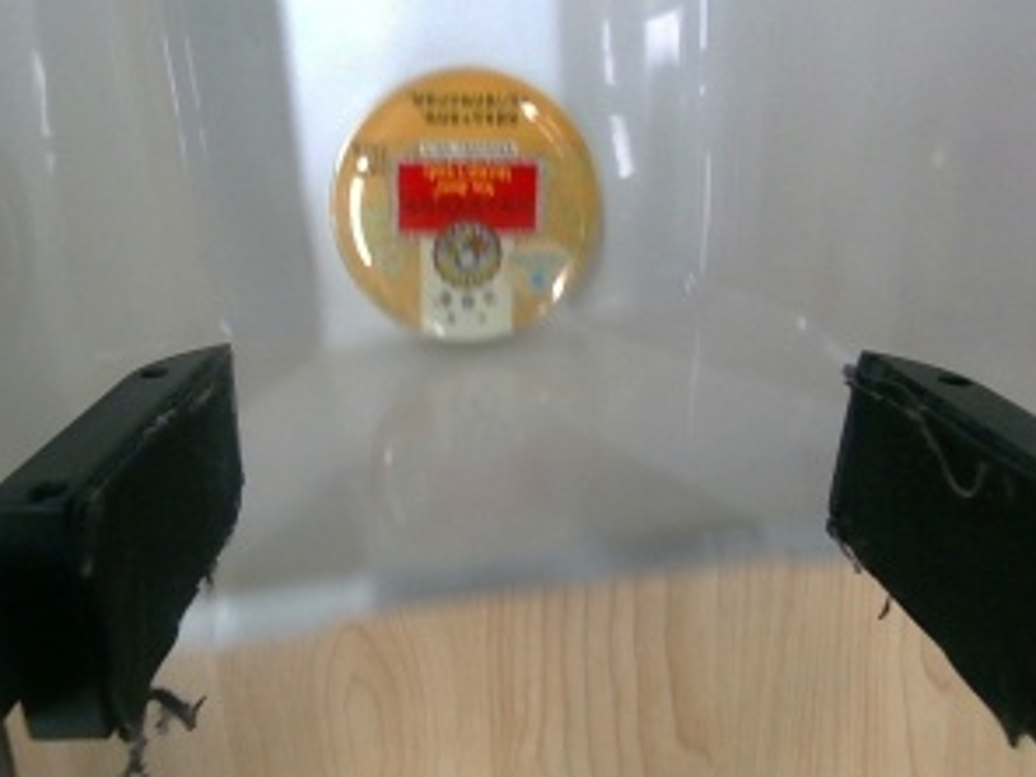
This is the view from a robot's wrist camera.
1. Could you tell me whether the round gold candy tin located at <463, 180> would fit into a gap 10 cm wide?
yes
